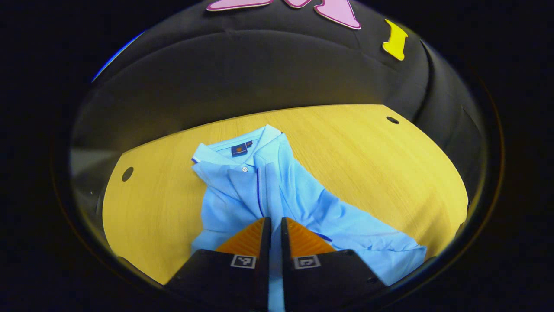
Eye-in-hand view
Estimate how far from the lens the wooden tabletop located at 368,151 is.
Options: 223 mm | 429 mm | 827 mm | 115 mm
223 mm
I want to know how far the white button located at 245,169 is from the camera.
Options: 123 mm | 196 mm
196 mm
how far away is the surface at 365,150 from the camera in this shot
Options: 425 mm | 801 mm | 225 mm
225 mm
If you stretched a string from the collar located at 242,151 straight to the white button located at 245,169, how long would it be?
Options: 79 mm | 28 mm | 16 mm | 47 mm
47 mm
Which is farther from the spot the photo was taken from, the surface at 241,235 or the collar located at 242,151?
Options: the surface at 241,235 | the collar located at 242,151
the collar located at 242,151
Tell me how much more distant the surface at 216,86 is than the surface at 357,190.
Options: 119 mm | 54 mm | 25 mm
54 mm
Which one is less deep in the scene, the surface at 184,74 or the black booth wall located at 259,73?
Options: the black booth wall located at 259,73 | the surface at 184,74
the surface at 184,74
